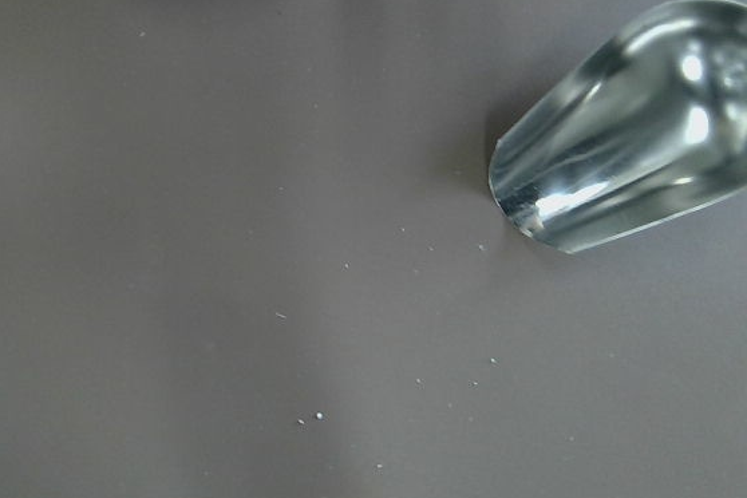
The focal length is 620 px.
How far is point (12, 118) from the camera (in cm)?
35.3
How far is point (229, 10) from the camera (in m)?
0.344
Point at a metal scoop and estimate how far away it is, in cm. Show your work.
Location: (635, 143)
Endpoints: (600, 48), (663, 220)
Size in pixels = √((663 − 600)² + (220 − 48)²) = 183 px
Physical size ≈ 9.4 cm
Distance from the camera = focal length × physical size ÷ size in pixels = 620 × 9.4 ÷ 183 = 31.8 cm
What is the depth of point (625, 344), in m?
0.341
